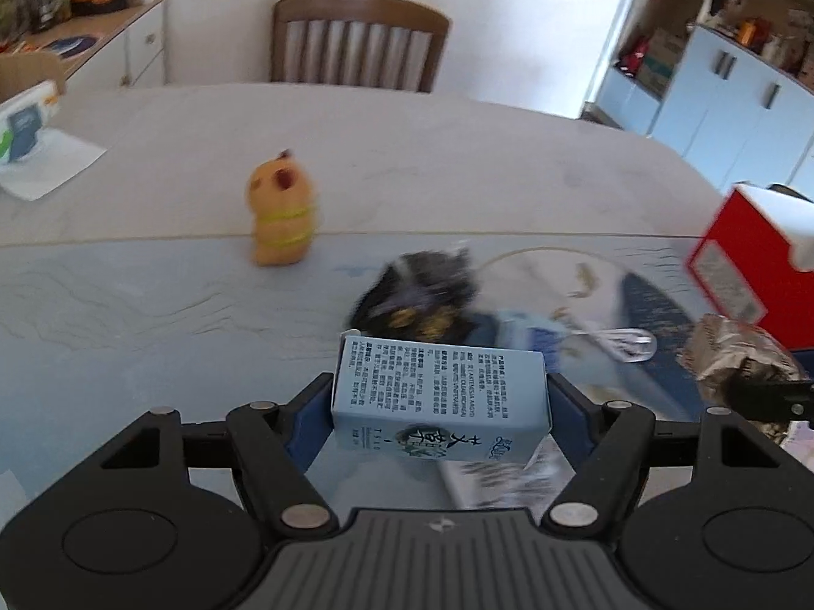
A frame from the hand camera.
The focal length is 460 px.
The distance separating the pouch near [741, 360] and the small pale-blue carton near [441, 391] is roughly 15.4 cm.
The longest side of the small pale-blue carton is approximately 6.3 cm.
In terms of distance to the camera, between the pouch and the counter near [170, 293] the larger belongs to the counter.
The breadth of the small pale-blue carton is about 3.6 cm.
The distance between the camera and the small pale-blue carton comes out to 12.9 cm.
